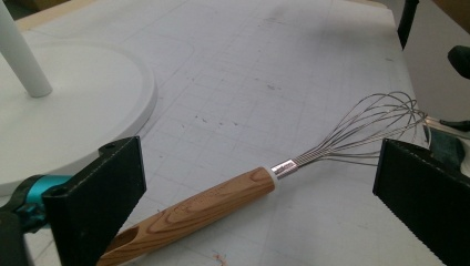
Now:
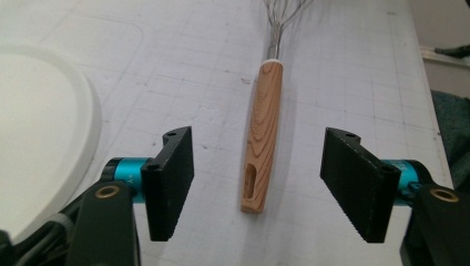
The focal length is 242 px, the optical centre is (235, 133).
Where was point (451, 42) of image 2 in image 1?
[453, 116]
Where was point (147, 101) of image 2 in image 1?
[194, 89]
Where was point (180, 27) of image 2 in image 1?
[222, 48]
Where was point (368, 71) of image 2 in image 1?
[369, 93]
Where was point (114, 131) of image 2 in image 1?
[166, 104]
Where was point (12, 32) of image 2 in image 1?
[98, 37]
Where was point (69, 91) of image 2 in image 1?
[137, 73]
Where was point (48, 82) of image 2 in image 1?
[122, 66]
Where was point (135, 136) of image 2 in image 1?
[182, 110]
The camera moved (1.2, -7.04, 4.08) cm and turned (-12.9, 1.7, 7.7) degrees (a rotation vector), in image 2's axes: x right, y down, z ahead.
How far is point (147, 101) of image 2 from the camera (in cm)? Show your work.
In image 1: (194, 89)
Lens distortion: small
Without the rotation = (194, 89) rotated by (12.9, -1.7, -7.7) degrees = (174, 36)
Disparity in y = 36 - 101 = -65 px
Pixels from centre = 36 - 133 = -97 px
Depth = (focal length * move down - pixels from centre * move ahead) / disparity = (242 * (-7.04) - (-97) * 4.08) / (-65) = (-1703.68 - (-395.76)) / (-65) = -1307.92 / (-65) = 20.1 cm
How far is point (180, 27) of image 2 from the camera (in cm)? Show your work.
In image 1: (222, 48)
Lens distortion: small
Without the rotation = (222, 48) rotated by (12.9, -1.7, -7.7) degrees = (196, -16)
Disparity in y = -16 - 27 = -43 px
Pixels from centre = -16 - 133 = -149 px
Depth = (focal length * move down - pixels from centre * move ahead) / disparity = (242 * (-7.04) - (-149) * 4.08) / (-43) = (-1703.68 - (-607.92)) / (-43) = -1095.76 / (-43) = 25.5 cm
